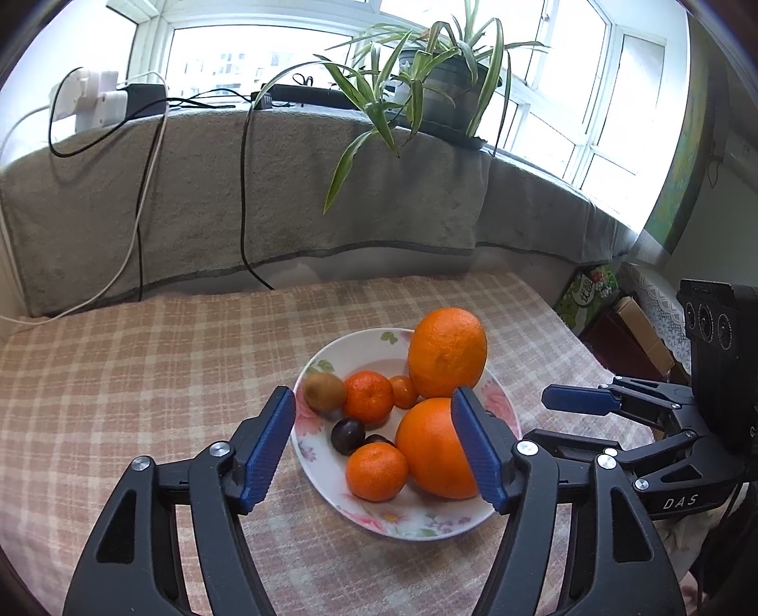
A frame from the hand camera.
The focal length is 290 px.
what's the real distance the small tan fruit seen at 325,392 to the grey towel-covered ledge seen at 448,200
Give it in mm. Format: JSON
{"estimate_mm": 282}

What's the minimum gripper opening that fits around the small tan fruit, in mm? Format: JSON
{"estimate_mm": 29}

